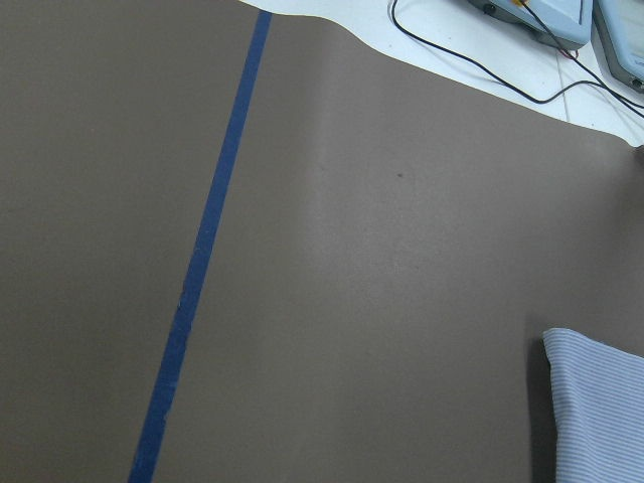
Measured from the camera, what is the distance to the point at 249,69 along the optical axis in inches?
13.17

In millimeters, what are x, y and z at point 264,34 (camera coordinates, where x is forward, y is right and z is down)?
(353, -44, -158)

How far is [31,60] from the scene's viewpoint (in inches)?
11.12

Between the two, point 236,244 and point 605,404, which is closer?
point 236,244

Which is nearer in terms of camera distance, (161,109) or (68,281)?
(68,281)

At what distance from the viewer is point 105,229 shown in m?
0.254

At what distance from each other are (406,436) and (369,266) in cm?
10.2

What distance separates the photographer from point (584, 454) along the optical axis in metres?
0.280

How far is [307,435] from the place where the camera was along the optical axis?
0.795ft

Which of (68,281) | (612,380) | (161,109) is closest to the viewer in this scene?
(68,281)

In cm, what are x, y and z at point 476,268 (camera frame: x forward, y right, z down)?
(32.5, 10.7, 1.7)

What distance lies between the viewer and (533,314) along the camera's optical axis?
325mm

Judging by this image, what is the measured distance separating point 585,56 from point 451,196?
1.694 feet

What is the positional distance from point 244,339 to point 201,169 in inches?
4.28

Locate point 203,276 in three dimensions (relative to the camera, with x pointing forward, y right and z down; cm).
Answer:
(26.0, -6.6, 1.8)

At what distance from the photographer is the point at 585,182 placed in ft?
1.321

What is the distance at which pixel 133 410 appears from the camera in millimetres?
222

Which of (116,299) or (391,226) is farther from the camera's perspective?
(391,226)

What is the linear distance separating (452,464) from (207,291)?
16.6 centimetres

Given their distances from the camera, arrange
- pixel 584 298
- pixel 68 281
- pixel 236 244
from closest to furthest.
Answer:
pixel 68 281 < pixel 236 244 < pixel 584 298

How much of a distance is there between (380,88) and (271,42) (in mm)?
91

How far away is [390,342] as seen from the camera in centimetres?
28.0

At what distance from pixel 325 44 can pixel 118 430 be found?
11.94 inches
